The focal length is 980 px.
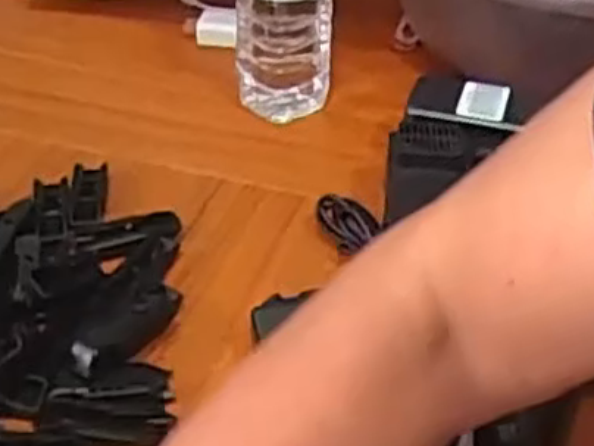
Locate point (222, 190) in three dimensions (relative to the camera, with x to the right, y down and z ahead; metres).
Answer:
(-0.049, -0.022, 0.646)

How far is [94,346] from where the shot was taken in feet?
1.64

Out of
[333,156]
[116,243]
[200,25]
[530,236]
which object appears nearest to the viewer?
[530,236]

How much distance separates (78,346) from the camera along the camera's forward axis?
498 millimetres

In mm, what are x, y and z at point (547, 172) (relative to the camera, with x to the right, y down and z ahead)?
(79, -16, 310)

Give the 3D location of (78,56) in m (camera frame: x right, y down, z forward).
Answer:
(-0.178, -0.136, 0.790)

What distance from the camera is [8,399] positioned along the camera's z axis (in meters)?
0.48

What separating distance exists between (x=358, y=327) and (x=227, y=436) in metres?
0.06

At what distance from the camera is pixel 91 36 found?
822 millimetres

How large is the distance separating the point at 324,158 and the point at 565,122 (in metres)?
0.37

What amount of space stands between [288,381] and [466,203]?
87 mm

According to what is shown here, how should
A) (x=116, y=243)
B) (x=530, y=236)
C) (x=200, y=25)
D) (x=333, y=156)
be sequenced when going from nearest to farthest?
(x=530, y=236) → (x=116, y=243) → (x=333, y=156) → (x=200, y=25)

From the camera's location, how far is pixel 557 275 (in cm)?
29.9

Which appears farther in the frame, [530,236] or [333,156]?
[333,156]

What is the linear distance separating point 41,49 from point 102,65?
6.2 cm

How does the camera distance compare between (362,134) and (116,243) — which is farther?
(362,134)

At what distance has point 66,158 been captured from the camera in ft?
2.20

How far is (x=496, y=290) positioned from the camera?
0.31 m

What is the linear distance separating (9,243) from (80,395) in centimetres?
12.4

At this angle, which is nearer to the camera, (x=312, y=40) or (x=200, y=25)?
(x=312, y=40)

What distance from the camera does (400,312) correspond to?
333 millimetres

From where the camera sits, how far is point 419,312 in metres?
0.33

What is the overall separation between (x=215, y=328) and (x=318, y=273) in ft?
0.25
